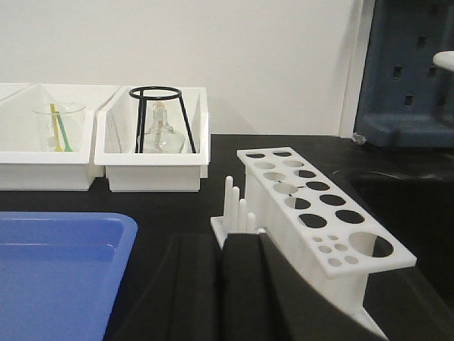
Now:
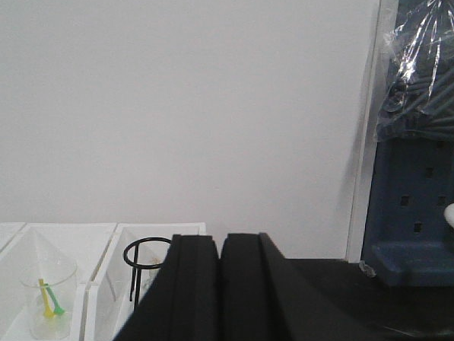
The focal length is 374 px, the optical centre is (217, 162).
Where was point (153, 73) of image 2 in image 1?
out of view
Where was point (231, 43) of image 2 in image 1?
out of view
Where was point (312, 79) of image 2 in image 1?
out of view
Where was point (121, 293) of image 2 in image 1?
[126, 145]
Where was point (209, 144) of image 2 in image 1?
[210, 12]
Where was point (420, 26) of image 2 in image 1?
out of view
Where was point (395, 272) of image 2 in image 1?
[385, 133]
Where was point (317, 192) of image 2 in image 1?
[314, 65]
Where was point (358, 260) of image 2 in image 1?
[350, 135]
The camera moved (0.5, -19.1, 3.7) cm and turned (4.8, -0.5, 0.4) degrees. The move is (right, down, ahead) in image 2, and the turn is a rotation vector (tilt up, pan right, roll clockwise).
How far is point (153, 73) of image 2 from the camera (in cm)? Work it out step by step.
Same point in image 1: out of view, so can't triangulate
Depth by eye ≈ 65.5 cm
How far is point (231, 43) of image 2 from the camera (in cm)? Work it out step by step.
Same point in image 1: out of view, so can't triangulate
Depth by eye ≈ 64.6 cm
